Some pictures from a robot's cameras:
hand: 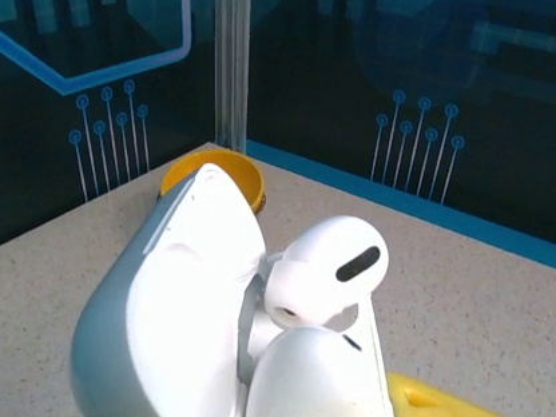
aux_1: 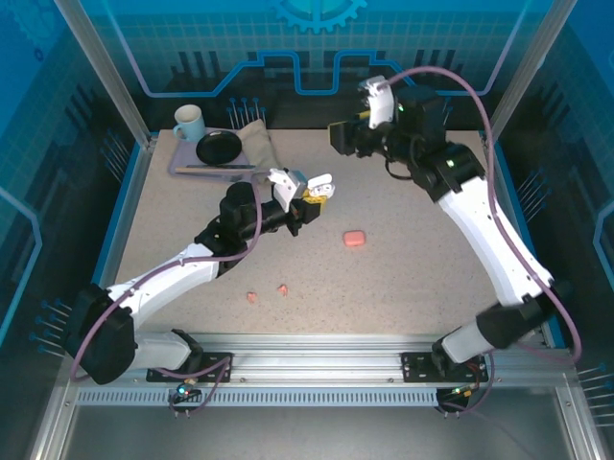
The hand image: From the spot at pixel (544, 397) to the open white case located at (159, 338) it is 19.1 in.
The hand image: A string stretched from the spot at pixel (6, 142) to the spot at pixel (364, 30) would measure 17.9 in.
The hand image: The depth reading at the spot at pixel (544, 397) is 17.4 in.
